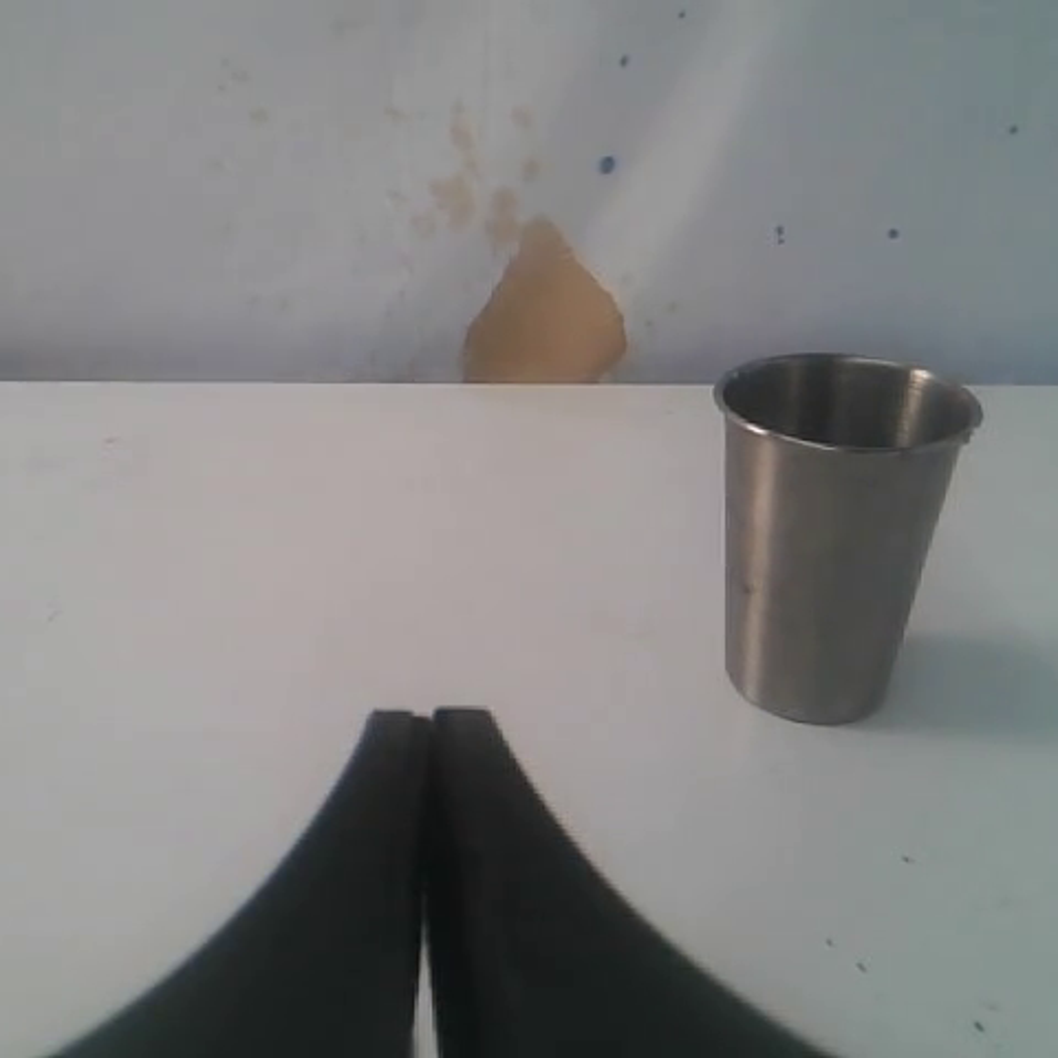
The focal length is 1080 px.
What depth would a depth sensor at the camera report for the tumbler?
Roughly 14.6 in.

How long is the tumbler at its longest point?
Roughly 5.4 in.

